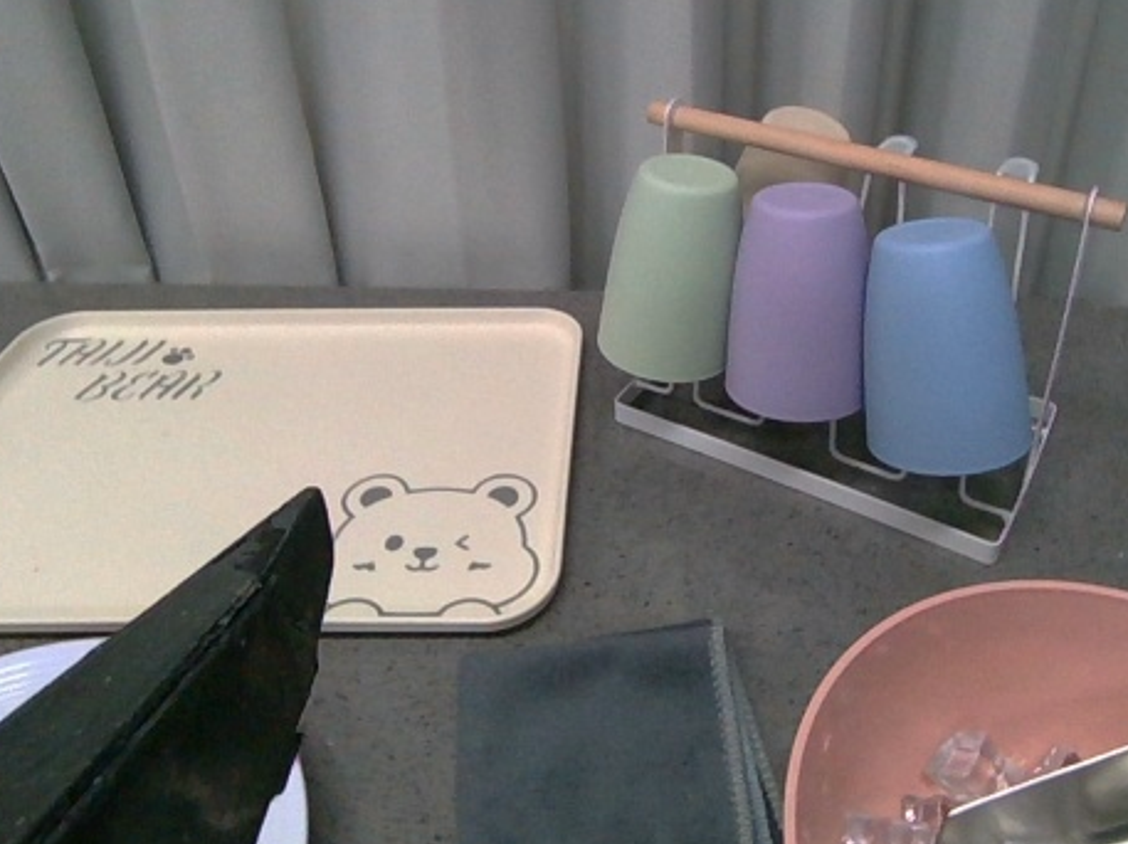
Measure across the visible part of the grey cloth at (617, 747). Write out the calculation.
Actual span ≈ 12.2 cm
Edge pixels: (460, 747), (761, 747)
Span in pixels = 761 - 460 = 301 px
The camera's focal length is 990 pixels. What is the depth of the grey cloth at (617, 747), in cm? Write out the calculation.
Distance = focal length × actual span / span in pixels = 990 × 12.2 / 301 = 40.1 cm
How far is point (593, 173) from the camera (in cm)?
70.9
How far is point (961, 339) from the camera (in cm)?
43.6
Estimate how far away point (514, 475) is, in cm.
54.7
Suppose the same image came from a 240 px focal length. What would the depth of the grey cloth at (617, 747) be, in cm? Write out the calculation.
Distance = focal length × actual span / span in pixels = 240 × 12.2 / 301 = 9.7 cm
